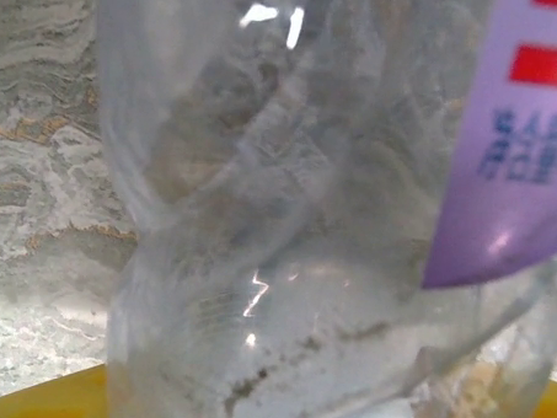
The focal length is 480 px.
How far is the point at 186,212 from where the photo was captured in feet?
0.305

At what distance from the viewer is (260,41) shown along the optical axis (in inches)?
3.18

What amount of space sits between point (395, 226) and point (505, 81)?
0.032 metres

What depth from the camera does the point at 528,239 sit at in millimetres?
92

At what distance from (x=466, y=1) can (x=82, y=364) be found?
110 millimetres

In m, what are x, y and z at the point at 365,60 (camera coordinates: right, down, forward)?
(0.015, -0.025, 0.081)

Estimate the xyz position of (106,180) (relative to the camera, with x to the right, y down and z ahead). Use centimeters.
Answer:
(-3.3, -0.6, 9.3)

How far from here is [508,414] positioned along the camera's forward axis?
67 mm

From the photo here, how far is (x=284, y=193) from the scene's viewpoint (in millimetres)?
90

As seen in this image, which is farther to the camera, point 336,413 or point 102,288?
point 102,288

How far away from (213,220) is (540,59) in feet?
0.208

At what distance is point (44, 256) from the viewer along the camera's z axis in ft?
0.334

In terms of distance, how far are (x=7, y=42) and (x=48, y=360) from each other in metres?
0.072

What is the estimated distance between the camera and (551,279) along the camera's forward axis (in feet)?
0.318

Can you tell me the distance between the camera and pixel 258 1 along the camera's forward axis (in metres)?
0.078

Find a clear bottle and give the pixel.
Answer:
(299,271)

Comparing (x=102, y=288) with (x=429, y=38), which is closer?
(x=429, y=38)
